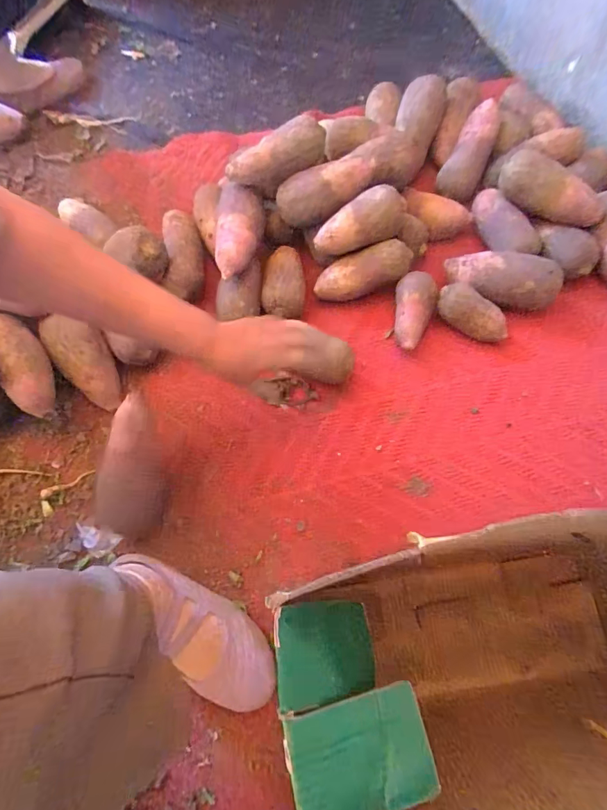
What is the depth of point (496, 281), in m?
0.612
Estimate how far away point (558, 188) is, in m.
0.625
